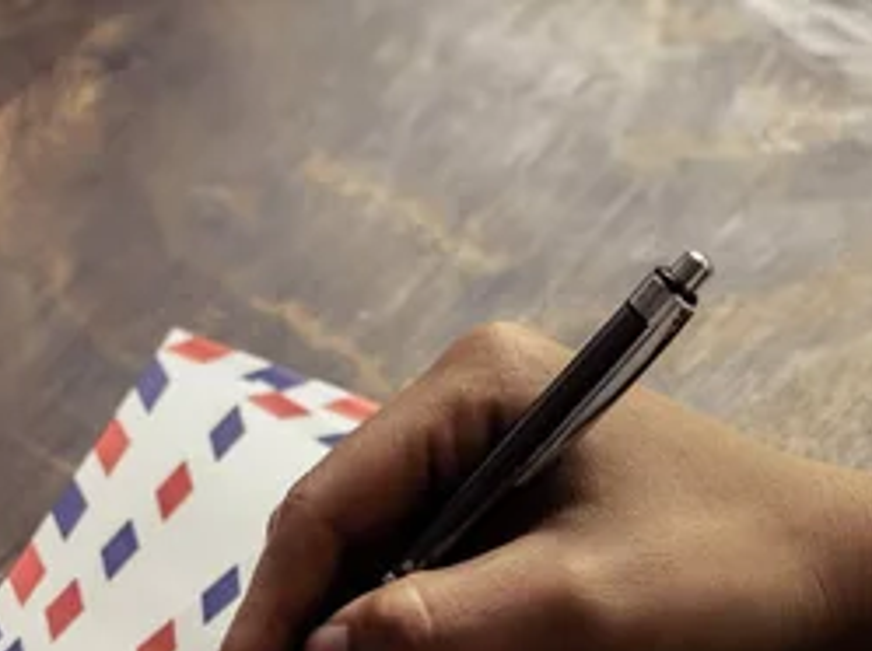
Range to the pen clip (centimeters)? Reply in plain English.
=> It's about 58.3 cm away.
how far away is the black pen from the camera in this shot
Answer in centimeters. Reply in plain English.
=> It's 59.7 cm away.
Estimate the true distance between the black pen seen at <481, 498> and the pen clip seen at <611, 386>. Answer in centimeters. Reply in plain English.
=> Around 3.1 cm.
i need the depth for the surface at <870, 218>
Answer in centimeters. Reply in plain English.
=> Its depth is about 66.9 cm.
From this vantage point, how far off is the surface at <670, 582> (centimeters)? Reply in plain English.
=> That's 59.7 cm.
